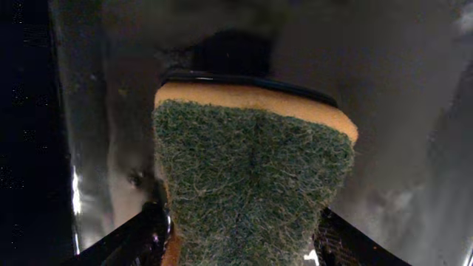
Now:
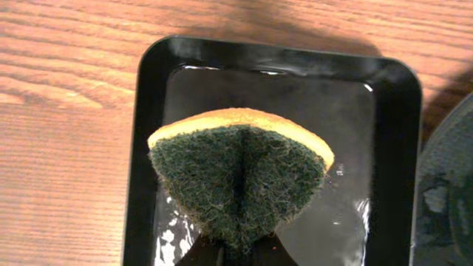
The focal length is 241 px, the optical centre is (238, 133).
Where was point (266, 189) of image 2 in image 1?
moved
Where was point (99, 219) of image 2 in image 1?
out of view
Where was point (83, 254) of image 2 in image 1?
out of view
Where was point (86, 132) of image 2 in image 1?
out of view
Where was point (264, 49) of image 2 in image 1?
out of view
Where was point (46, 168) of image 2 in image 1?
out of view
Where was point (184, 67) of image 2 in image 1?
out of view
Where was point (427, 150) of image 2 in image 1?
out of view
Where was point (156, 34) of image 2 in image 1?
out of view
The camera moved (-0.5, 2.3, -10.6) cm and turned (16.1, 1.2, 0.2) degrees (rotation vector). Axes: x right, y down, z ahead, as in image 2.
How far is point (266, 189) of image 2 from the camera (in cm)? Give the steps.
In image 1: it moved, so can't triangulate
Estimated depth ≈ 8.0 cm
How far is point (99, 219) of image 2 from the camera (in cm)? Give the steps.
In image 1: out of view, so can't triangulate
Estimated depth ≈ 18.7 cm
